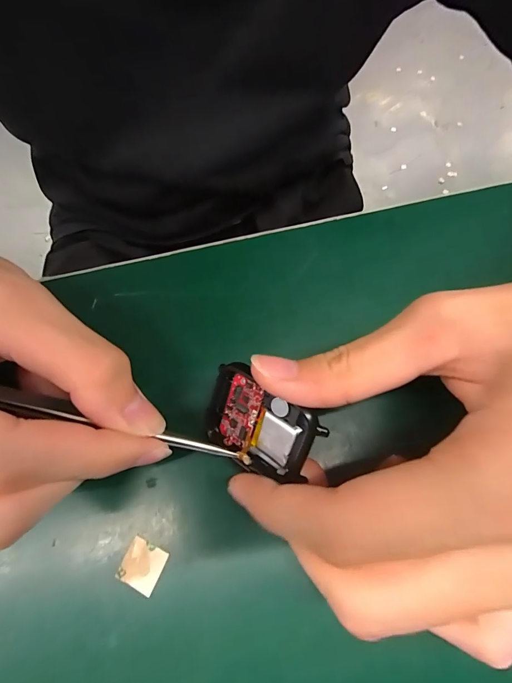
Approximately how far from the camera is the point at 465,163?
116.3 cm

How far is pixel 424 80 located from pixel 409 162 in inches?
16.63

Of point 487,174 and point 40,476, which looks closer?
point 40,476

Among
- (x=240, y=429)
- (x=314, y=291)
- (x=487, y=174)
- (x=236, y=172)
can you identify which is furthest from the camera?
(x=487, y=174)

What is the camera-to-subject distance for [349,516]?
0.09 metres

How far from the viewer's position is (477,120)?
1224mm

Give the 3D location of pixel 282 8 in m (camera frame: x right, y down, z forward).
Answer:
(0.017, -0.209, 0.216)

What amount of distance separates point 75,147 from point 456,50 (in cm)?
162.8

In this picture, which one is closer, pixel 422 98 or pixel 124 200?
pixel 124 200

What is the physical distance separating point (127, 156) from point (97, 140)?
0.084 feet

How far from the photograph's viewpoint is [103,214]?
14.54 inches

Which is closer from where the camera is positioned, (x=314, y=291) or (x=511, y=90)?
(x=314, y=291)

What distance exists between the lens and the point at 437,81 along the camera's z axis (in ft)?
4.24

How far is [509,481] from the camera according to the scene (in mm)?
72

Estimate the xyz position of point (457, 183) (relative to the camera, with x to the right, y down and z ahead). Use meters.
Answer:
(0.658, -0.516, 1.124)

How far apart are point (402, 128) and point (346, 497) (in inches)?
57.42

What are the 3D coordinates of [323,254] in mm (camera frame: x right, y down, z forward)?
(34, -44, 176)

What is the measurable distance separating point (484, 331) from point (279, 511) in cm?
8.1

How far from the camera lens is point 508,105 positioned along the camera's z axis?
4.040 ft

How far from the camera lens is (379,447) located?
0.14 meters

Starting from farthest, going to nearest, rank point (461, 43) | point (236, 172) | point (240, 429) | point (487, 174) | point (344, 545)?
point (461, 43)
point (487, 174)
point (236, 172)
point (240, 429)
point (344, 545)

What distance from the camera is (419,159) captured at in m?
1.17

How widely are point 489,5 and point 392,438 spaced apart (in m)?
0.27
